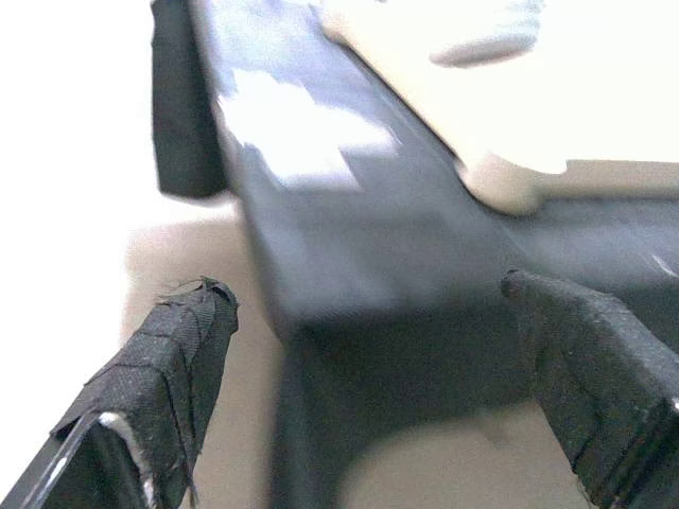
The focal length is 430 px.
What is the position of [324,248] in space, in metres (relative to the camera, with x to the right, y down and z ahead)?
(-0.009, -0.003, 0.216)

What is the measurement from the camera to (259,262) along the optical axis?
0.707 ft

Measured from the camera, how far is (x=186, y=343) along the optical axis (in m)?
0.075

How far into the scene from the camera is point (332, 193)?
256 mm

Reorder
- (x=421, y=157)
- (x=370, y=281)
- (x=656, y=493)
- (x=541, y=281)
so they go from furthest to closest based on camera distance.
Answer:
(x=421, y=157) > (x=370, y=281) > (x=541, y=281) > (x=656, y=493)

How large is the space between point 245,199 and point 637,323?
202mm

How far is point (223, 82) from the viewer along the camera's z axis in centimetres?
35.4

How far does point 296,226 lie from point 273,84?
19.9 centimetres

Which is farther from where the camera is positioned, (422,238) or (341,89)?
(341,89)

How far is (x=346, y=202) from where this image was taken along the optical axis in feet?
0.826

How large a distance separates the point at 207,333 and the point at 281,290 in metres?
0.109

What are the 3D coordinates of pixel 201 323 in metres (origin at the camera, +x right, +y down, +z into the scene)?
(-0.027, 0.013, 0.082)

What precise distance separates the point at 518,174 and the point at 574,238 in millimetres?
56

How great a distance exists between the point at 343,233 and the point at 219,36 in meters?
0.327

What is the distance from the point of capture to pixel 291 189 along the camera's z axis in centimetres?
25.0

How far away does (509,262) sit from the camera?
9.43 inches

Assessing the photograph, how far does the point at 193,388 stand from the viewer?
0.249 ft

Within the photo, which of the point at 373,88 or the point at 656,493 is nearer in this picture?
the point at 656,493

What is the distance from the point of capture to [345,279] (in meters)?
0.202

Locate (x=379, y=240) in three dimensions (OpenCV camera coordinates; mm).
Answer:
(20, -7, 231)

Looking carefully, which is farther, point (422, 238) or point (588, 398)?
point (422, 238)

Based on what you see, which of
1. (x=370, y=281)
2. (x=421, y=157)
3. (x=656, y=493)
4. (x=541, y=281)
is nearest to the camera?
(x=656, y=493)
